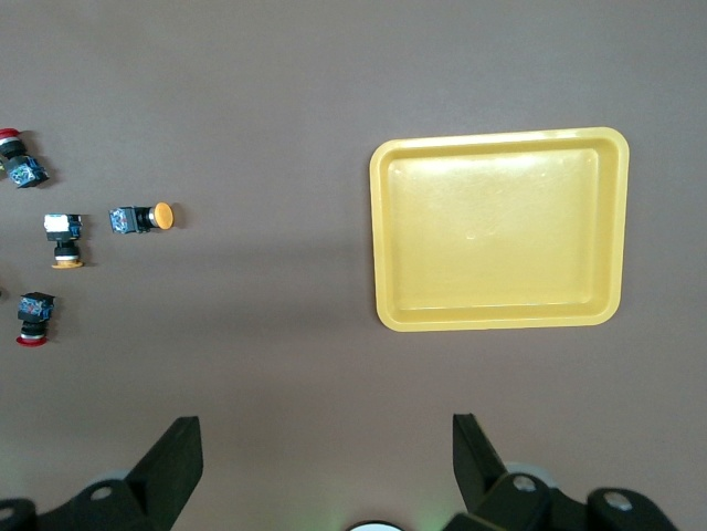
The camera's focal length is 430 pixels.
Measure the width of the yellow tray from the image.
332 millimetres.

